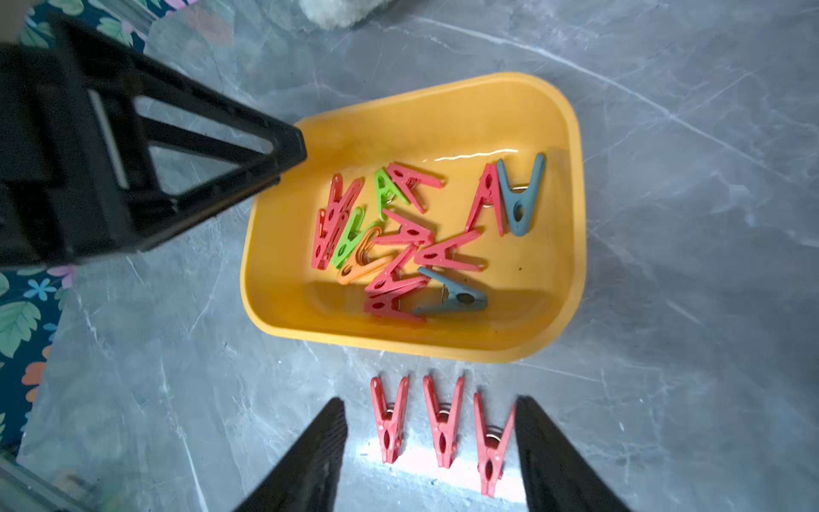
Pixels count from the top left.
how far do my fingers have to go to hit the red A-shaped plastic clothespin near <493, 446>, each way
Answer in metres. Right: 0.048 meters; down: 0.105 meters; forward: 0.053 meters.
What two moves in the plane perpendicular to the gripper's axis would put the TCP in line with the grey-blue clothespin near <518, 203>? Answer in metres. Right: 0.072 meters; up: 0.022 meters.
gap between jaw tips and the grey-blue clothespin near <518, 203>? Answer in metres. 0.162 meters.
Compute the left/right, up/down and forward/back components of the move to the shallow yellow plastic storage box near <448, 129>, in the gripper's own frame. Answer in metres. Right: 0.020 meters; up: 0.067 meters; forward: 0.177 meters.
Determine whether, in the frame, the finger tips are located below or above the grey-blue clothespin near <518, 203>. Below.
